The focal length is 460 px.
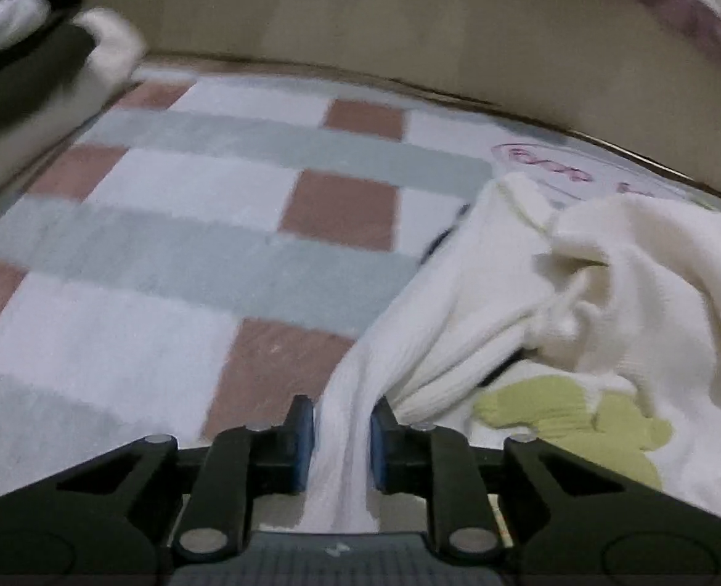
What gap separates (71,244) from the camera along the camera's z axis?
9.44 inches

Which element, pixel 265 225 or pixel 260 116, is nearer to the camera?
pixel 265 225

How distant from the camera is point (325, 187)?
29.6 cm

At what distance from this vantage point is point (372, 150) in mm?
335

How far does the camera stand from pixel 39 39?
0.232m

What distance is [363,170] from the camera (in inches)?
12.44

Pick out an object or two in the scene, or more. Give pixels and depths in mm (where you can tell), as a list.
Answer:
- white knit baby garment (607, 289)
- beige padded wall (330, 12): 388 mm
- checked blanket (176, 228): 257 mm

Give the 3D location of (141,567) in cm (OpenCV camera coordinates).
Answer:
(-3.0, 3.8, 5.1)

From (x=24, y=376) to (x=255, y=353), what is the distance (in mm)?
120

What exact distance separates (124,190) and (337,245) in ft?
0.502

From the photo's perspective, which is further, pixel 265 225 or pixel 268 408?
pixel 265 225

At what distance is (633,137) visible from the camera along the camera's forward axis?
413 millimetres

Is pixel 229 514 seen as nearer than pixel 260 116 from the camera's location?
Yes

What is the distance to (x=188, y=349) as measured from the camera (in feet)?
0.667

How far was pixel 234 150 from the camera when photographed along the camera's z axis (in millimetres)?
318

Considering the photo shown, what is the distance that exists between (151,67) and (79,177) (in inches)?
8.21

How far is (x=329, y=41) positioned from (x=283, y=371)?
1.164 feet

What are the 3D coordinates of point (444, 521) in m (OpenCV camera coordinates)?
(0.014, 0.036, 0.066)
